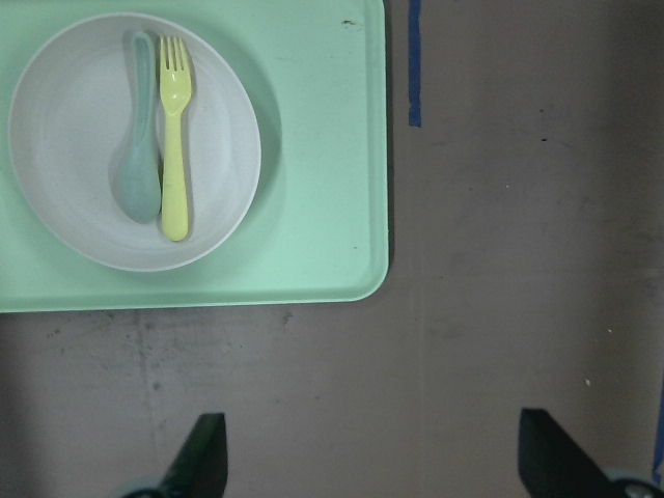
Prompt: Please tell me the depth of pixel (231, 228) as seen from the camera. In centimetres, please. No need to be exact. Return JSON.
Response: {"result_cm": 39}

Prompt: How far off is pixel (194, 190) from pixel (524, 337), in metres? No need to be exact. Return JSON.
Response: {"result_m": 0.32}

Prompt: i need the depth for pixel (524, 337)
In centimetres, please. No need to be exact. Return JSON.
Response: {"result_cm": 44}

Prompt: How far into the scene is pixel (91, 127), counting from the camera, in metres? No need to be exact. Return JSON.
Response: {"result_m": 0.40}

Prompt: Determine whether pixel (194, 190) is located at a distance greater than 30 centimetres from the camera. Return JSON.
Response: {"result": true}

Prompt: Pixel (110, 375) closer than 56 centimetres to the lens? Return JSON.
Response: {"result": true}

